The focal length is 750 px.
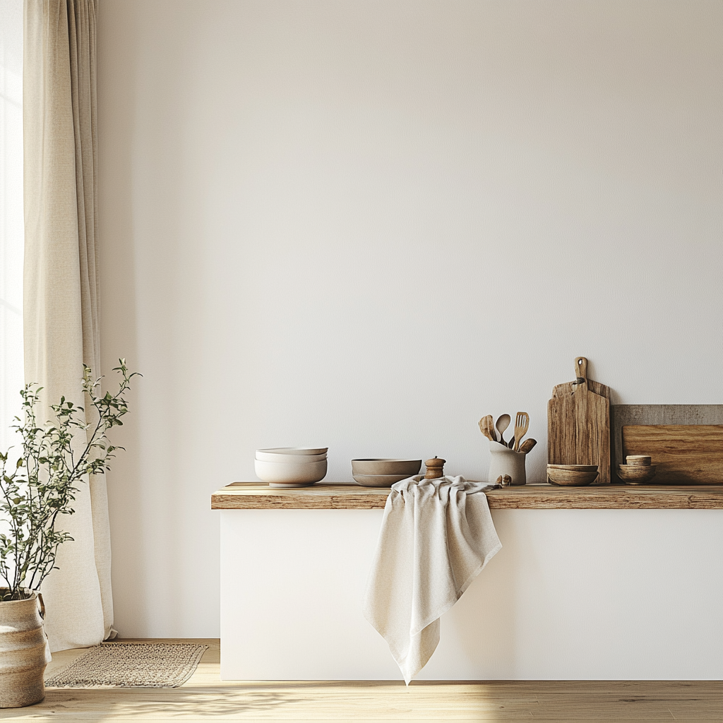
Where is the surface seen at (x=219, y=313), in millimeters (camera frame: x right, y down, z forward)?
(-627, -211, 3320)

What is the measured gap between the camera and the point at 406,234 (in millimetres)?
3326

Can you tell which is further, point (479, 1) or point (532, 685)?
point (479, 1)

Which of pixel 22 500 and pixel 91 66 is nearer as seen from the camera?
pixel 22 500

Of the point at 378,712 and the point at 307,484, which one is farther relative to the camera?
the point at 307,484

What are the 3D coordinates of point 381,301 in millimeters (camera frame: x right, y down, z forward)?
(89, -264, 3318)

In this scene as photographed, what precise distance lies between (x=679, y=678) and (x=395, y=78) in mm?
2676

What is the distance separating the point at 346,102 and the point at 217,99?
0.58m

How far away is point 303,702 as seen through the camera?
8.15ft

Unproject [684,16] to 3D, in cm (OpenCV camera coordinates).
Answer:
(144, -154, 334)

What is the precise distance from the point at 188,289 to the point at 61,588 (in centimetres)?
134

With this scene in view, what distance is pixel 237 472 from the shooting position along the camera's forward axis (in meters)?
3.29

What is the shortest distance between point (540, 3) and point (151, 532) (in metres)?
2.92

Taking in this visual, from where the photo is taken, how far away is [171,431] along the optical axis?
3.29 m

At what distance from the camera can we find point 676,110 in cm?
332

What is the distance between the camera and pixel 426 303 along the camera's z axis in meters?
3.31

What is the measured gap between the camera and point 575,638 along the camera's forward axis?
2691mm

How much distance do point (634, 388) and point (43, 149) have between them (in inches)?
105

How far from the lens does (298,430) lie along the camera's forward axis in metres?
3.29

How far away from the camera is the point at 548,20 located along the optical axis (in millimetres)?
3350

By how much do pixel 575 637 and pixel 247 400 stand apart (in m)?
1.63
